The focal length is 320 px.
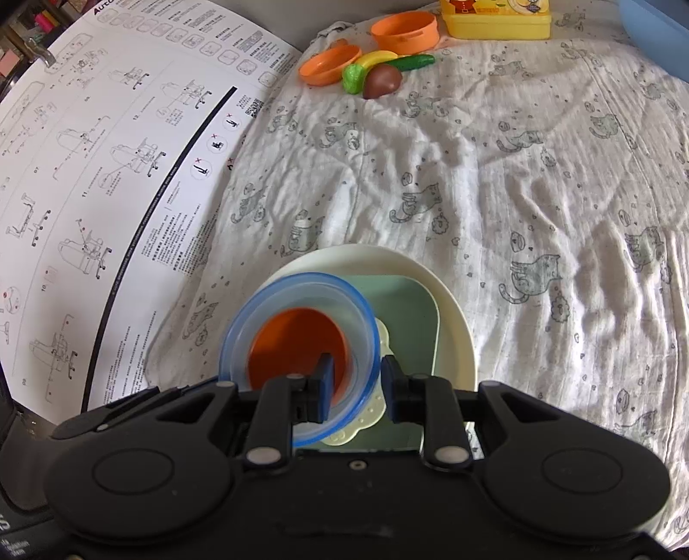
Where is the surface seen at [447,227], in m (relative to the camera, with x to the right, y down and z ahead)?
(0.067, -0.042, 0.228)

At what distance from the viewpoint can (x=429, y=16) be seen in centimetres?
31.3

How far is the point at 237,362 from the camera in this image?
0.171 meters

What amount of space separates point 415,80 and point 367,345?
31.5 cm

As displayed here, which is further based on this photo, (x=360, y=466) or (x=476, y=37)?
(x=476, y=37)

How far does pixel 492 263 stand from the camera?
0.674ft

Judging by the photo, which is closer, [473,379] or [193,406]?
[193,406]

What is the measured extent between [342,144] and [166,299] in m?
0.280

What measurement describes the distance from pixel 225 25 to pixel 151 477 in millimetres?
718

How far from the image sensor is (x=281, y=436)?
0.062 metres

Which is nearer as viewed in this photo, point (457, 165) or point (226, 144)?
point (457, 165)

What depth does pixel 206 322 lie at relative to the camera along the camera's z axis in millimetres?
295

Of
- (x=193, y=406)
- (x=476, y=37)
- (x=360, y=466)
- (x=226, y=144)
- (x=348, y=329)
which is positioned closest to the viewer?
(x=360, y=466)

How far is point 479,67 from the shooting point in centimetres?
28.6

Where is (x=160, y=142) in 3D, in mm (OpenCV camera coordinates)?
(-281, -204, 363)

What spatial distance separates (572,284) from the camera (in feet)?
0.585

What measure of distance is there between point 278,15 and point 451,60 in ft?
1.393

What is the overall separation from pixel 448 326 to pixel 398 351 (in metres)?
0.036

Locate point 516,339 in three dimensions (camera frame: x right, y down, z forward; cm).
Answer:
(9.9, 3.4, 18.1)

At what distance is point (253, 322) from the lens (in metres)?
0.178

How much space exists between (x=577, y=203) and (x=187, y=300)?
0.409 metres

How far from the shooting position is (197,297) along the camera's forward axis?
31.9cm

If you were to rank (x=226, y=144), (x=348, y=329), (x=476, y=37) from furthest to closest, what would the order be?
(x=226, y=144)
(x=476, y=37)
(x=348, y=329)
